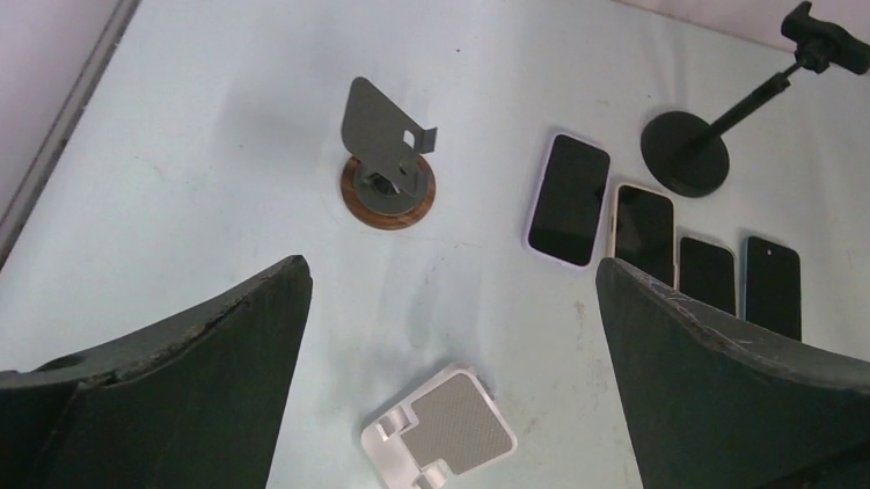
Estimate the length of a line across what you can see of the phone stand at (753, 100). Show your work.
Actual size ≈ 22.6 cm
Edge pixels: (656, 177), (845, 29)
Size in pixels = √((845 - 656)² + (177 - 29)²) = 240 px
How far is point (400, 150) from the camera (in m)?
0.42
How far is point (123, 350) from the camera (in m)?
0.08
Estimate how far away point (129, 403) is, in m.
0.07
